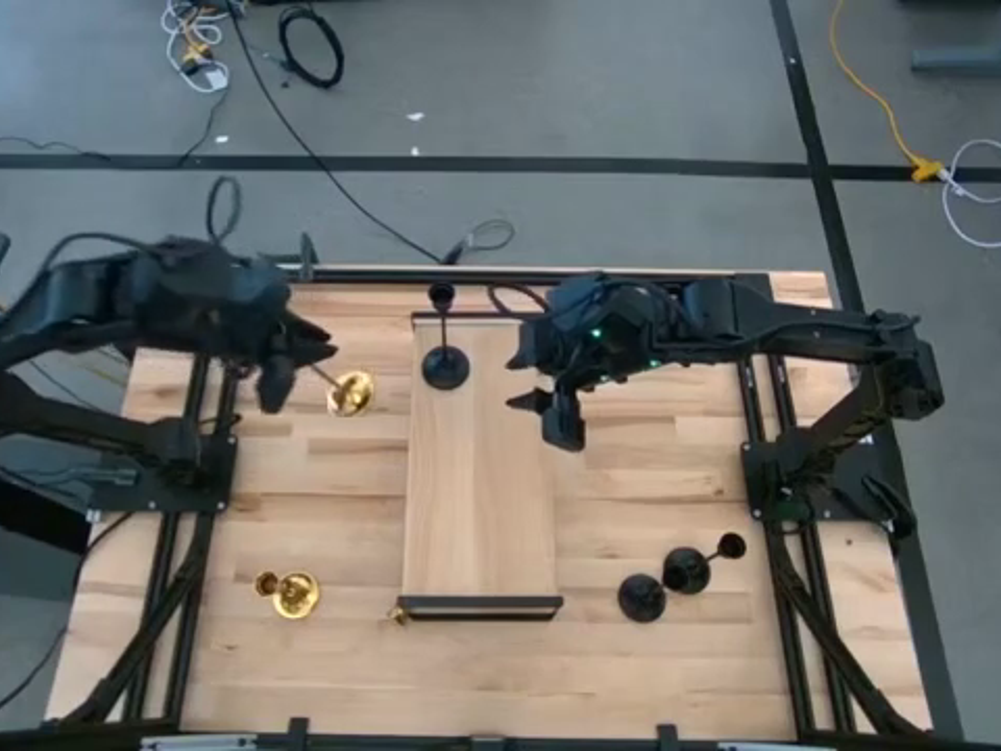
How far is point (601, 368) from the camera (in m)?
0.67
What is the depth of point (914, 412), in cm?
67.5
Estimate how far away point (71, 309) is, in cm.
56.4
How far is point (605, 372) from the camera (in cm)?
67.5
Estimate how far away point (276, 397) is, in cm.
63.6
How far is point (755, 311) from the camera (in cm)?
60.4
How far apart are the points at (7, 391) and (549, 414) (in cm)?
60.0
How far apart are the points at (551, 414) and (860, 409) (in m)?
0.37
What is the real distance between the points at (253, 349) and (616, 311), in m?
0.36
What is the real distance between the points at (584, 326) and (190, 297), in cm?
34.1
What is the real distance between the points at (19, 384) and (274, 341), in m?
0.33
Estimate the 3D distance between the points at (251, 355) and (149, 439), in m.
0.31
